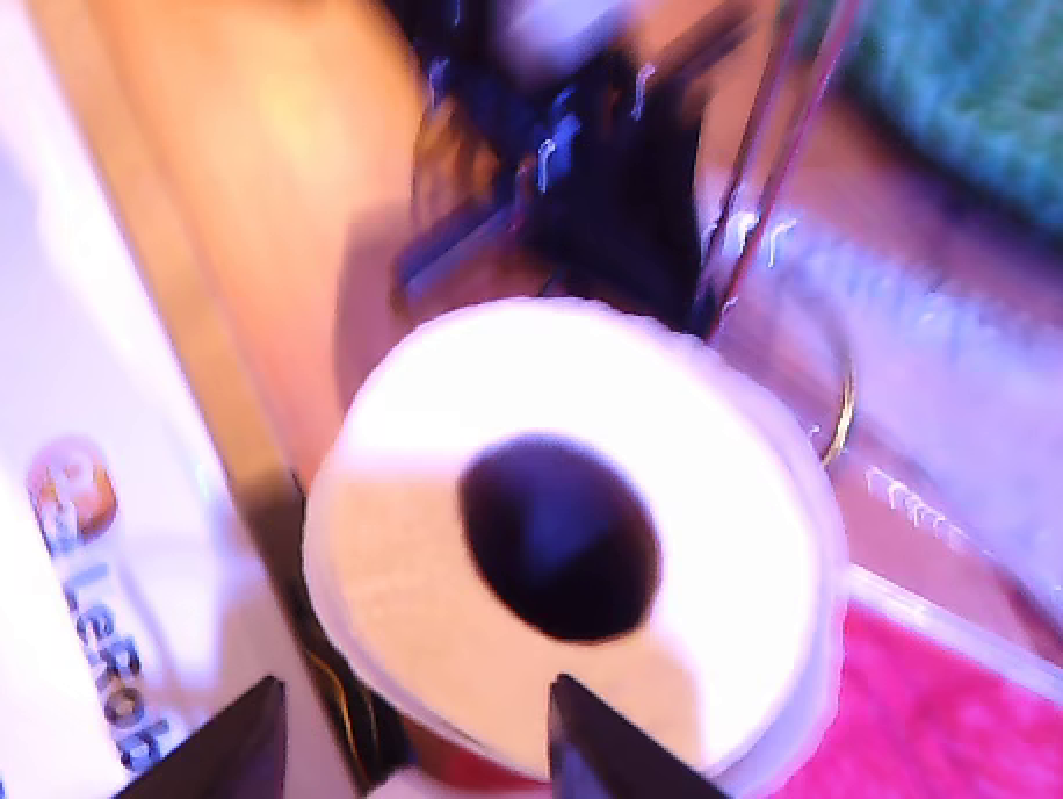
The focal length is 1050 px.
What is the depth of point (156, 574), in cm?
43.2
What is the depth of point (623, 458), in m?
0.21
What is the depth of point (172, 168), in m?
0.50
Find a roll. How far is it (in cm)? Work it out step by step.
Position in the image: (409, 556)
Opposite edges: (305, 537), (845, 537)
Size in pixels = 845 − 305 = 540 px
Physical size ≈ 10.7 cm
Depth = focal length × physical size / size in pixels = 1050 × 10.7 / 540 = 20.8 cm
